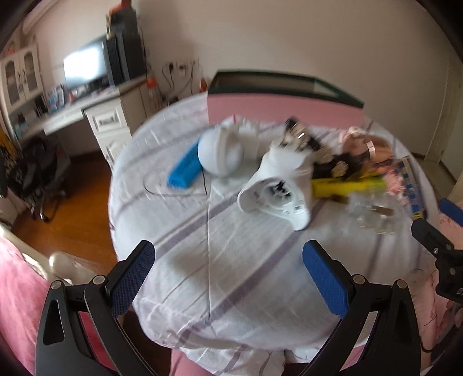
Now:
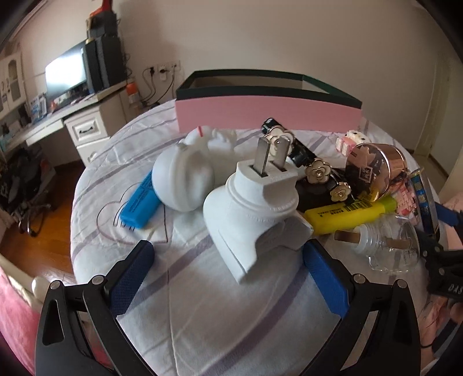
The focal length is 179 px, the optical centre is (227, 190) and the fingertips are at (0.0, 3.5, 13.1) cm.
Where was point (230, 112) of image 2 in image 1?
[253, 108]
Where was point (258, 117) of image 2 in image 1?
[275, 113]
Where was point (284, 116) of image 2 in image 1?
[299, 113]
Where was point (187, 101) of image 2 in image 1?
[217, 97]
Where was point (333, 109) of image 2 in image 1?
[340, 109]
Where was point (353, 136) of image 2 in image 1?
[354, 131]
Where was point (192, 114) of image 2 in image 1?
[220, 108]
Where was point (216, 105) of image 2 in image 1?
[241, 102]
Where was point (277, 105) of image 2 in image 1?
[293, 104]
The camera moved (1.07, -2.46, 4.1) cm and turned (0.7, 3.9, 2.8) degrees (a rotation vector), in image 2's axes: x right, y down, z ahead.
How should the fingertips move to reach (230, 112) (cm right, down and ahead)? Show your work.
Match in image 1: (253, 108)
Lens distortion: small
With the camera's turn undone = (253, 108) rotated by (-0.7, -3.9, -2.8) degrees = (237, 110)
Shift in x = 237 − 230 = 7 px, too small to triangulate
Depth ≈ 21.3 cm
Right of the camera ≈ 0.5 cm
Down from the camera ≈ -9.9 cm
From the fingertips = (right, down, depth) − fingertips = (0.5, -9.9, 21.3) − (0.0, 3.5, 13.1) = (0.5, -13.4, 8.2) cm
Would closing now pinch that exact spot? no
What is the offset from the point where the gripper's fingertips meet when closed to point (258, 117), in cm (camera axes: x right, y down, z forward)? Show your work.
Match in image 1: (275, 113)
Lens distortion: small
With the camera's turn undone = (275, 113) rotated by (-0.7, -3.9, -2.8) degrees = (258, 115)
Shift in y = 115 − 117 = -2 px, too small to triangulate
Depth ≈ 21.9 cm
Right of the camera ≈ 4.1 cm
Down from the camera ≈ -9.5 cm
From the fingertips = (right, down, depth) − fingertips = (4.1, -9.5, 21.9) − (0.0, 3.5, 13.1) = (4.1, -13.0, 8.8) cm
Would closing now pinch that exact spot? no
